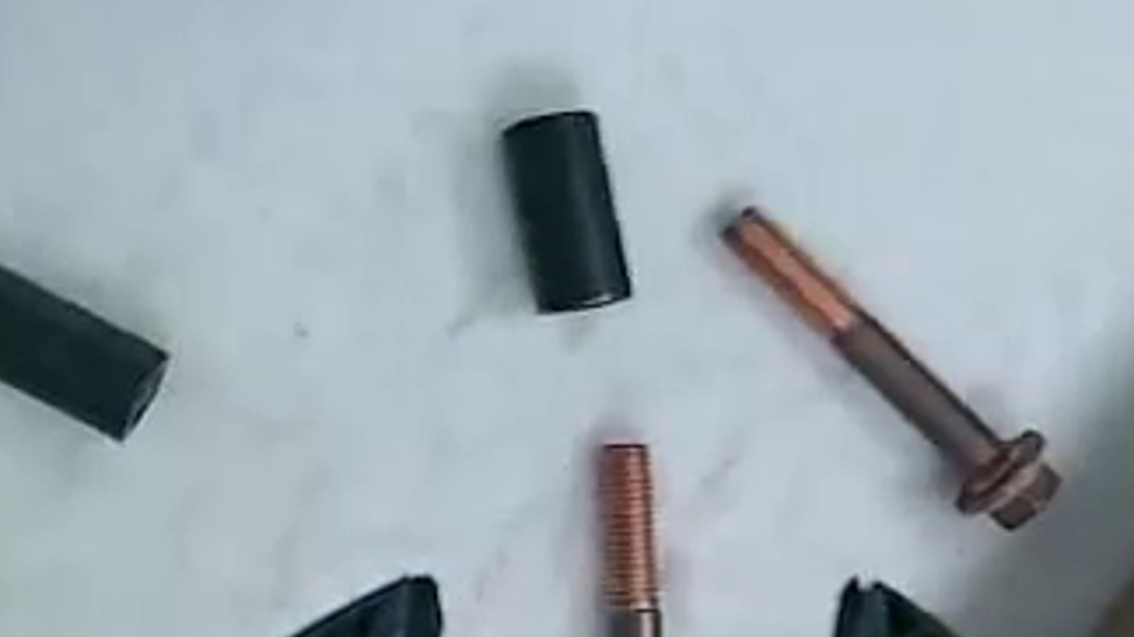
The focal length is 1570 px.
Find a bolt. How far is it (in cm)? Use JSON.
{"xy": [1013, 484], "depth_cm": 27.8}
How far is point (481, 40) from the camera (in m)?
0.285
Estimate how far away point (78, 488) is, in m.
0.274
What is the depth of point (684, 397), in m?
0.286
